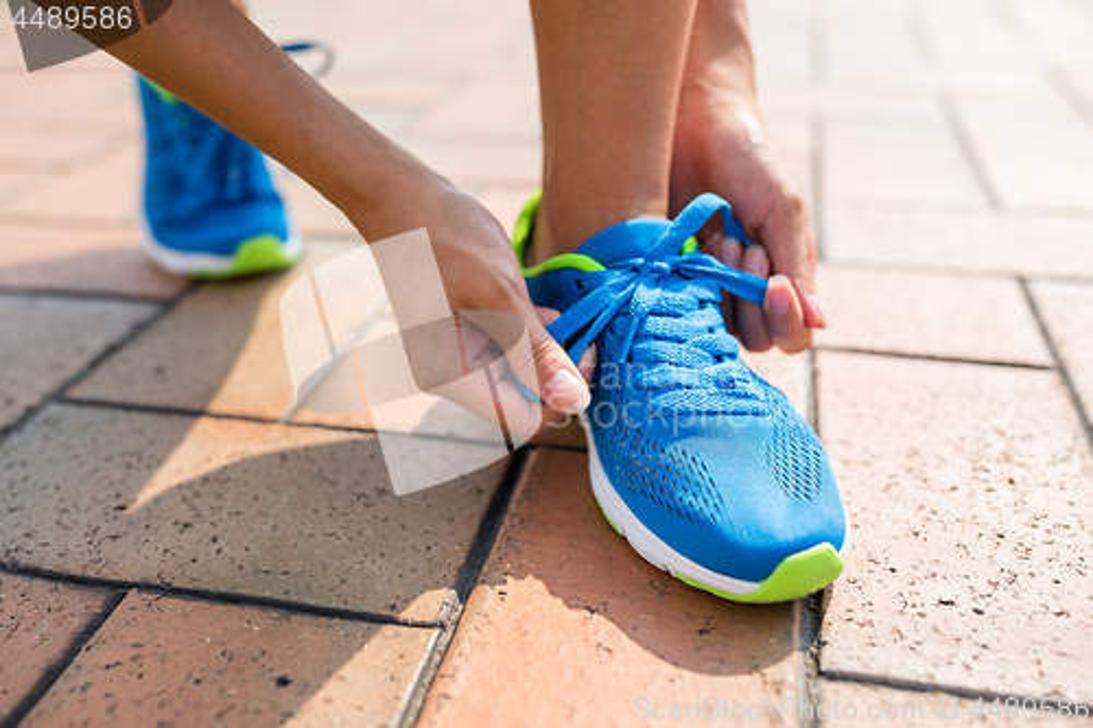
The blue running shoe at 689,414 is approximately 8 centimeters in width.
